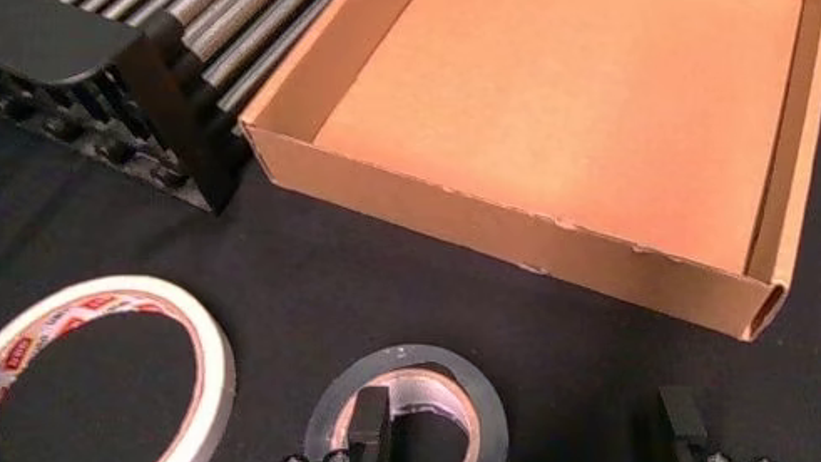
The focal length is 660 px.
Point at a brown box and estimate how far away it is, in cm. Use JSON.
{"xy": [514, 236], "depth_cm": 23.4}
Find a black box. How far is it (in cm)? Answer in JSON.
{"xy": [29, 32], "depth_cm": 20.6}
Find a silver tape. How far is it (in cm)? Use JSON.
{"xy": [465, 402], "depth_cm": 20.6}
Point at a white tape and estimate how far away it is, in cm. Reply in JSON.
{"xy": [198, 352], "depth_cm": 22.3}
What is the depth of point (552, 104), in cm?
29.5
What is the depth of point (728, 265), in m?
0.244
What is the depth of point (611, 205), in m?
0.262
